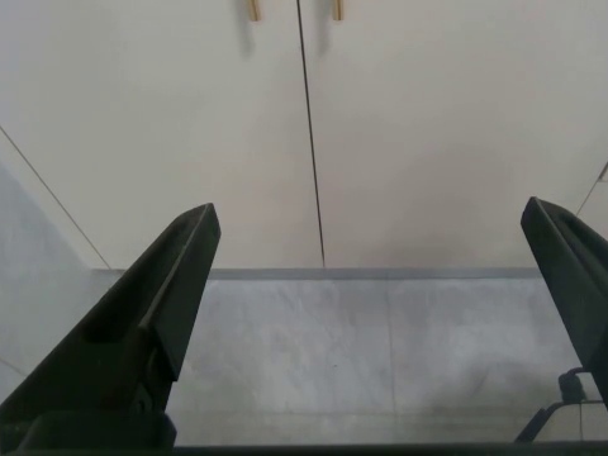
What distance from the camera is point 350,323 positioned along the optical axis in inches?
30.18

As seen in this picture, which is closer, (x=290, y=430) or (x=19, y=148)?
(x=19, y=148)

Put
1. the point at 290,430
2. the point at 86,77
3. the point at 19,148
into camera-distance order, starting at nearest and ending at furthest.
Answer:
the point at 86,77 < the point at 19,148 < the point at 290,430

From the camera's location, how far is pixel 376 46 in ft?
1.425

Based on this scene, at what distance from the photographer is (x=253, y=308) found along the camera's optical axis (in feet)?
2.635

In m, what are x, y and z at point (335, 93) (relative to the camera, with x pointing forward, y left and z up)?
(0.479, -0.037, 0.156)

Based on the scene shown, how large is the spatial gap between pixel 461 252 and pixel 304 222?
27.4 centimetres

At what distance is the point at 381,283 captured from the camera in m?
0.819

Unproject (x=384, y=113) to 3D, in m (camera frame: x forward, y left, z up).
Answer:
(0.494, -0.098, 0.138)

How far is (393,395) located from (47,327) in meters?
0.553

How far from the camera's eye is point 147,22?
434mm

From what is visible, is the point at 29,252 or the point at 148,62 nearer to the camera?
the point at 148,62

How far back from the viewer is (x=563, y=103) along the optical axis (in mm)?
465

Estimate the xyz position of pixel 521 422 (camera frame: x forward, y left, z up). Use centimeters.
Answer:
(62.6, -34.7, -31.1)

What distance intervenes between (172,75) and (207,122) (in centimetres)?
6.6

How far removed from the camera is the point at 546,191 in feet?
1.871

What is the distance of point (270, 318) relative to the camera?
0.787 meters

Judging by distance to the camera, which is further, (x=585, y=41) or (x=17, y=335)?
(x=17, y=335)

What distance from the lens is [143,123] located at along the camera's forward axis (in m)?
0.528

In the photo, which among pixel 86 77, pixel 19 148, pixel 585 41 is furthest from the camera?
pixel 19 148

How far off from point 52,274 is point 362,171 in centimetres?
50.7

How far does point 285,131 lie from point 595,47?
14.10 inches

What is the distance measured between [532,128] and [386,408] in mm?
475
